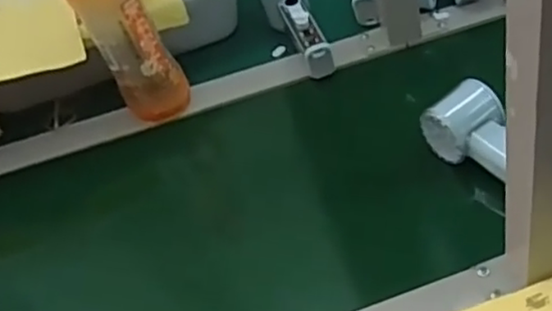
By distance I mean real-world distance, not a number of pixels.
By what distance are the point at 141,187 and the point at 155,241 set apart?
0.095 m

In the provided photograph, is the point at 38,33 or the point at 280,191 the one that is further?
the point at 280,191

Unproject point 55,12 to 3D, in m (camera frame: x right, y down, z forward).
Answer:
(-0.222, -0.146, 0.761)

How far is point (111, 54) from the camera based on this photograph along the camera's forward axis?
65.5 cm

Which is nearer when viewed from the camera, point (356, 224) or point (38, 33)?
point (38, 33)

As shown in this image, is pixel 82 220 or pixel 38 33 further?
pixel 82 220

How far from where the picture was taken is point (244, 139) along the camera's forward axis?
110.8 centimetres

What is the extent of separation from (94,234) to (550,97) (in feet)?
2.781

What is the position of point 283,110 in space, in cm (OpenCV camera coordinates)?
(1.8, -7.3, 111.2)

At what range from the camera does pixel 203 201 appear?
1.103 m

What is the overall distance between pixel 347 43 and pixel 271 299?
57.5 cm

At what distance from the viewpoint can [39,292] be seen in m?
1.041

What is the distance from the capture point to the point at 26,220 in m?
1.002

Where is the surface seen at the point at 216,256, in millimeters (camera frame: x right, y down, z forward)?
(-96, 172, 1122)

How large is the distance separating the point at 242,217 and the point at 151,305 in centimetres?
20.6

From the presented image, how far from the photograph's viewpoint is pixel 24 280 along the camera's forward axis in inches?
40.31

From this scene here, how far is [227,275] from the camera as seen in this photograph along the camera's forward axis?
44.57 inches

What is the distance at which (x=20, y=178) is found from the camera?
977 millimetres

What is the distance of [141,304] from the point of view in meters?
1.110

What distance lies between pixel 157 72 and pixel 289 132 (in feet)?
1.514

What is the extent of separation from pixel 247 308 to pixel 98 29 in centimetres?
64.5
